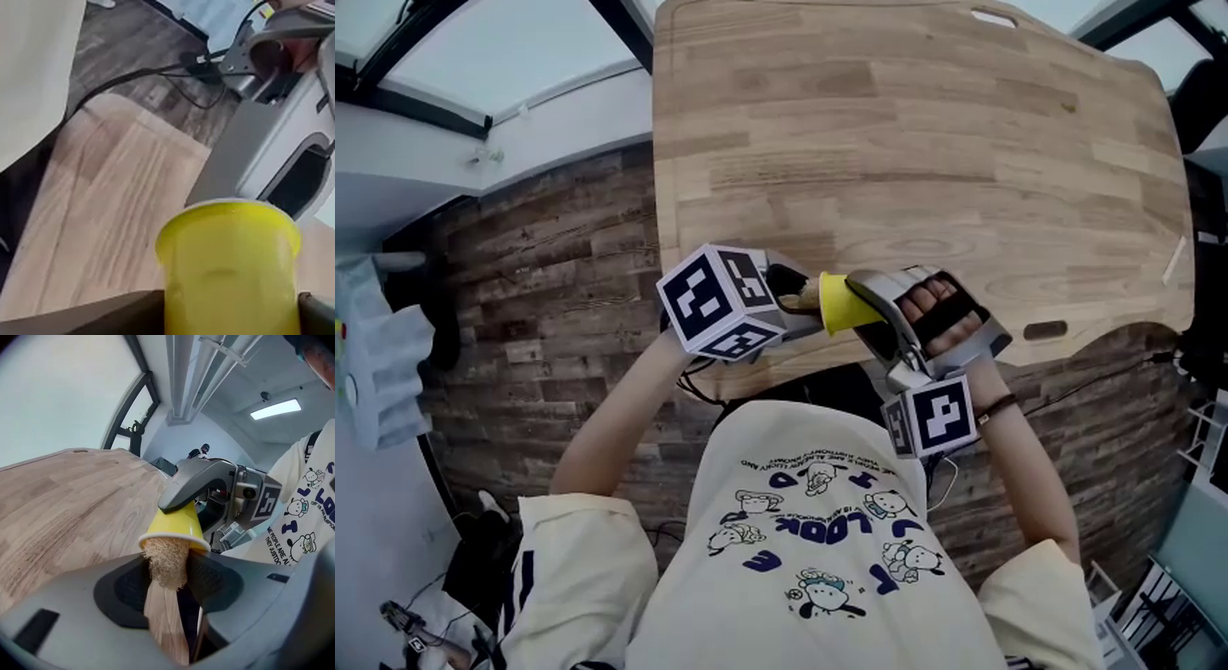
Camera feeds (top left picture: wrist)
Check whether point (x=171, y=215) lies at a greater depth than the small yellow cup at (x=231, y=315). yes
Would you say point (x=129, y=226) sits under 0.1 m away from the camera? no
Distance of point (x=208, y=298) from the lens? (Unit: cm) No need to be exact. ~7 cm
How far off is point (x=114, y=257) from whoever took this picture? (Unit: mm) ~253 mm
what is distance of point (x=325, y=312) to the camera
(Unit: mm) ~55 mm
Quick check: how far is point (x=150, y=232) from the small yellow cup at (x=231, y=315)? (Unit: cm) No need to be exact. ~22 cm
